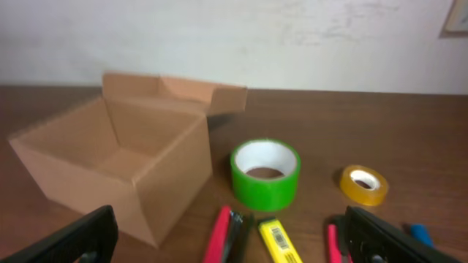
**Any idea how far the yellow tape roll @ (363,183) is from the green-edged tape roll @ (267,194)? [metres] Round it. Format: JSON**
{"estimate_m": 0.14}

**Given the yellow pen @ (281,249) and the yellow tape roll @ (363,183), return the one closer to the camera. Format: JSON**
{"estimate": "yellow pen"}

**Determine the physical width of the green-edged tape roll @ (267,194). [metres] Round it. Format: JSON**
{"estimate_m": 0.08}

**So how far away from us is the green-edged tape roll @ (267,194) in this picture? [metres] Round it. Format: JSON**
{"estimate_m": 0.28}

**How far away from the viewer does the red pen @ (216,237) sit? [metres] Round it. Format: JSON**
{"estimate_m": 0.25}

